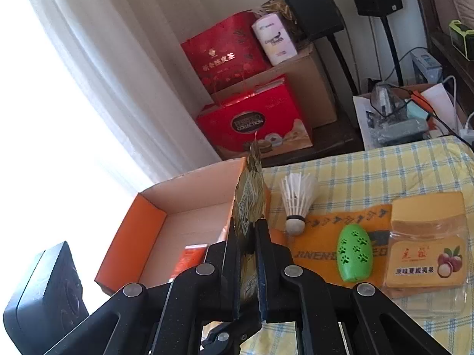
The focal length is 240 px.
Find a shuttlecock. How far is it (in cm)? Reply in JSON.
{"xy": [298, 187], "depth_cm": 32.0}
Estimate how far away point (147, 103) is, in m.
0.564
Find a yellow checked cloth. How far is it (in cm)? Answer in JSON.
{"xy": [359, 180], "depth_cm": 33.8}
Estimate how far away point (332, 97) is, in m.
0.811
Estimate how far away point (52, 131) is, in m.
0.397
